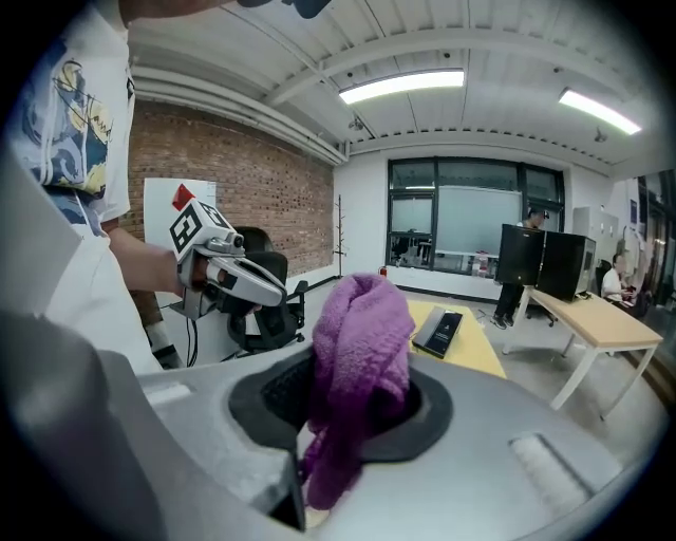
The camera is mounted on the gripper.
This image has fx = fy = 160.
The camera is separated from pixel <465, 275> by two hundred twenty-nine centimetres.
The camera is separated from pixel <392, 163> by two hundred fifty-eight centimetres.
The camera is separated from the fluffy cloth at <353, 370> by seven centimetres.
